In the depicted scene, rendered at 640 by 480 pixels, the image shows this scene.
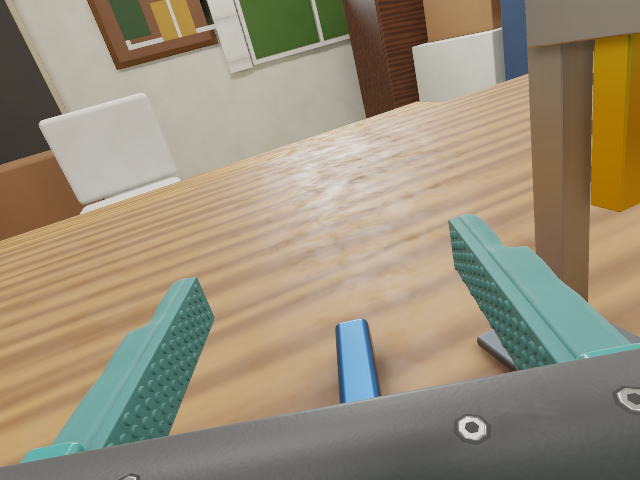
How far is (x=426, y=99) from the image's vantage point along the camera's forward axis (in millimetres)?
4299

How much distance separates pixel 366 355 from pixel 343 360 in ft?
0.048

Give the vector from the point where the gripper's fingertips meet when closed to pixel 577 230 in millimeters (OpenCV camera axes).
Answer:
(127, -16, 52)

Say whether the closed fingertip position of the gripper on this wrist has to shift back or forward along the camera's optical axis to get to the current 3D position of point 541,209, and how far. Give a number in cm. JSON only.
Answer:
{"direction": "forward", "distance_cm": 5.6}

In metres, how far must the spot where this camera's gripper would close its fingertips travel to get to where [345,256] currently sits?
0.281

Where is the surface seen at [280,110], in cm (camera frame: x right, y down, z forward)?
(-53.3, -174.8, 551.5)

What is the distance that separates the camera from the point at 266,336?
0.340 meters

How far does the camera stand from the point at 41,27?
436.9 centimetres

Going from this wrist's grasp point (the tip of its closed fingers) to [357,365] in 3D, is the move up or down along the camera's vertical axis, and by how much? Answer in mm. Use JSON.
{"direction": "down", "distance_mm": 64}

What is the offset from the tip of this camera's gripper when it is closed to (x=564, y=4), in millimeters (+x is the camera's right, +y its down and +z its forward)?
(91, -101, 2)

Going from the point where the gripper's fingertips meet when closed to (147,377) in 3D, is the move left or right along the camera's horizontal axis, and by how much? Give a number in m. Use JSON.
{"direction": "left", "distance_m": 0.047}

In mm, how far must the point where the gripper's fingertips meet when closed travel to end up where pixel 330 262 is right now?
276

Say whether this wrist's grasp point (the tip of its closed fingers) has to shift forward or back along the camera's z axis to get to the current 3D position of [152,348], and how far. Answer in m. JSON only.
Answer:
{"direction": "back", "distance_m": 0.036}

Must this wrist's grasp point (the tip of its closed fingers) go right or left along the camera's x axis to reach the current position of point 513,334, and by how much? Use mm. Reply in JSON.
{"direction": "right", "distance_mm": 44}

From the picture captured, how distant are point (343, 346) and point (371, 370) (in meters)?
0.030

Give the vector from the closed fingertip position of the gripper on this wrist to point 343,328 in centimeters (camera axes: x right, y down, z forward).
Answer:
(1.4, 4.9, 12.8)

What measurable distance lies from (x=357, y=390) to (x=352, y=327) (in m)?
0.057

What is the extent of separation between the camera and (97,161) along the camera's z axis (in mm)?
2589

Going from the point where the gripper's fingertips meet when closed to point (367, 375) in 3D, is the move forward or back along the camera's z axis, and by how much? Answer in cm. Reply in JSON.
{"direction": "forward", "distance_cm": 8.3}

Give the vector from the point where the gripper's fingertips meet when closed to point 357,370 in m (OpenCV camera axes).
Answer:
(0.020, 0.065, 0.089)
